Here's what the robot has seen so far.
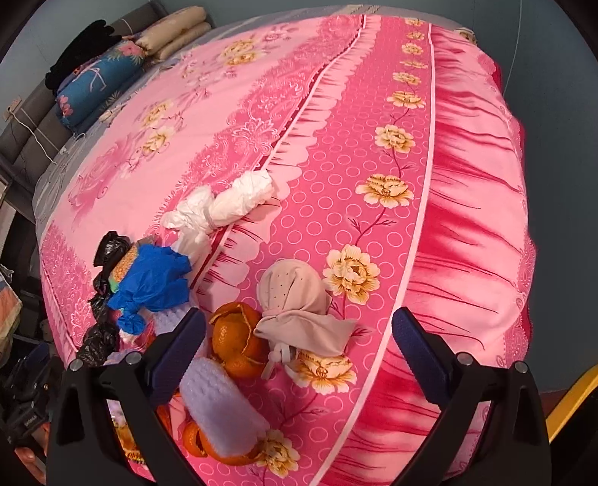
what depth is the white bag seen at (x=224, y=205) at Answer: Roughly 233mm.
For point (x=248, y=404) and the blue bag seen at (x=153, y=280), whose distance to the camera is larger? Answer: The blue bag seen at (x=153, y=280).
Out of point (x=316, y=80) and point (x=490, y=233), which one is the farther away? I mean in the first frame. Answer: Point (x=316, y=80).
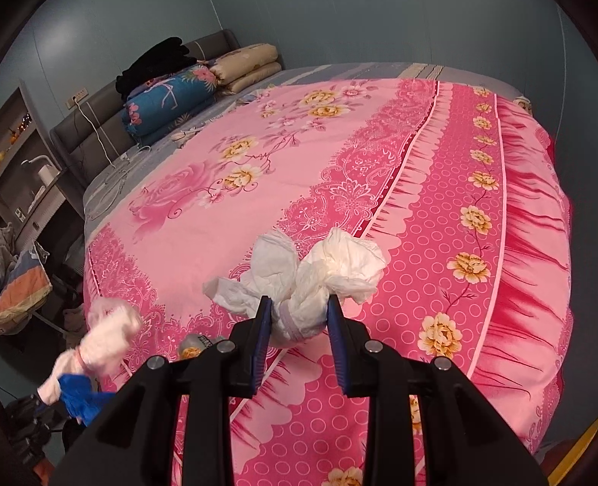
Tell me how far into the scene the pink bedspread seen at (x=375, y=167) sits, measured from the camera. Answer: Roughly 374mm.
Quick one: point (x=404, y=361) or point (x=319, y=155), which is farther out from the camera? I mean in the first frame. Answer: Point (x=319, y=155).
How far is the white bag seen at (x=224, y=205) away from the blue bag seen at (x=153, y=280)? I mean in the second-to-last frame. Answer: Roughly 106mm.
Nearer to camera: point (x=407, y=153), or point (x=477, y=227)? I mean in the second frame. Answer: Point (x=477, y=227).
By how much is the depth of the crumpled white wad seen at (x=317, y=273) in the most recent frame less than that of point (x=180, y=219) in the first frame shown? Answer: 124mm.
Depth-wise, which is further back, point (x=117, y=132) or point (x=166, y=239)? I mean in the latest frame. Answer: Point (x=117, y=132).
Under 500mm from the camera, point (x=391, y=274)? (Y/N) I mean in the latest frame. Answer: Y.
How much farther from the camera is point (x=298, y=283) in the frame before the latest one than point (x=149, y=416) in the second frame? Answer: 123mm.
